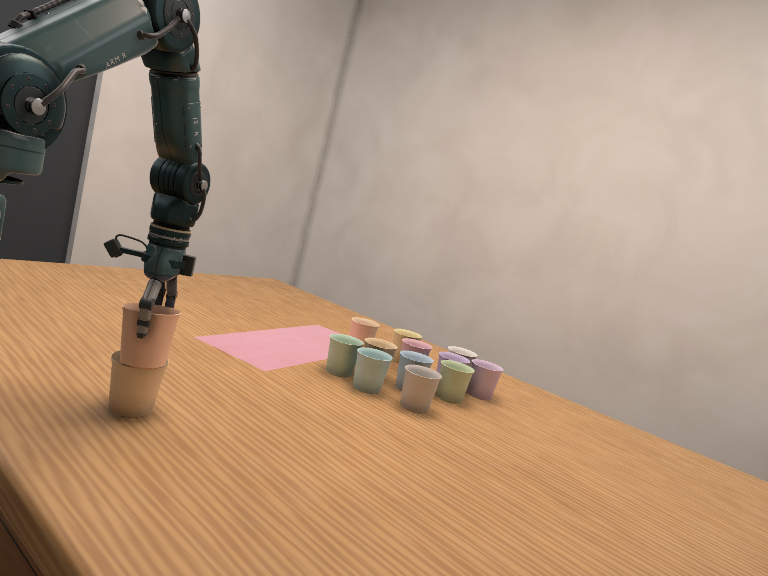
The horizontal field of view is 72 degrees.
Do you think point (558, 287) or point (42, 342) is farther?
point (558, 287)

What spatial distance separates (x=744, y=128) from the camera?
2.007 m

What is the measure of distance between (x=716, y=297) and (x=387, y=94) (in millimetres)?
1968

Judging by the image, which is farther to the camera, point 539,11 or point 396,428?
point 539,11

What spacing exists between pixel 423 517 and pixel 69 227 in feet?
7.271

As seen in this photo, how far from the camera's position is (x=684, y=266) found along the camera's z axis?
6.911 feet

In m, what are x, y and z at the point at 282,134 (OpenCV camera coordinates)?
(-0.580, -0.877, 3.024)

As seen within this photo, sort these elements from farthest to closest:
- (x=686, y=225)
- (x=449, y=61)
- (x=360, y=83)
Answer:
(x=360, y=83) → (x=449, y=61) → (x=686, y=225)

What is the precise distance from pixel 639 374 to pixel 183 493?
2.002m

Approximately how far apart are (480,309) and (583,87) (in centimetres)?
111.6

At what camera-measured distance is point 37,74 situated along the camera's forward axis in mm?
503

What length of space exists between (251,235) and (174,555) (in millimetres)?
2613

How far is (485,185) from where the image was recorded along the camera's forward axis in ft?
8.654

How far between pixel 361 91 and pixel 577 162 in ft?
4.594

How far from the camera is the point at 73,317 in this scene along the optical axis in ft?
4.022

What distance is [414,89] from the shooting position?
291.7 centimetres

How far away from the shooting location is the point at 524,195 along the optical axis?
8.250 ft

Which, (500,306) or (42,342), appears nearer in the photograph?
(42,342)

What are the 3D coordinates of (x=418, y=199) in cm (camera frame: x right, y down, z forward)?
(18.7, -48.0, 287.1)

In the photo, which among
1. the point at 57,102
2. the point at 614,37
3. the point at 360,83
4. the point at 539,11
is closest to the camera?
the point at 57,102

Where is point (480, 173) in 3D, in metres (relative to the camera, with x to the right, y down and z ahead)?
(0.484, -0.575, 2.657)

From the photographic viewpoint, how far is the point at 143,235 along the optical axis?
255.5 cm

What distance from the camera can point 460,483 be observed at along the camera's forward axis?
89.8 cm
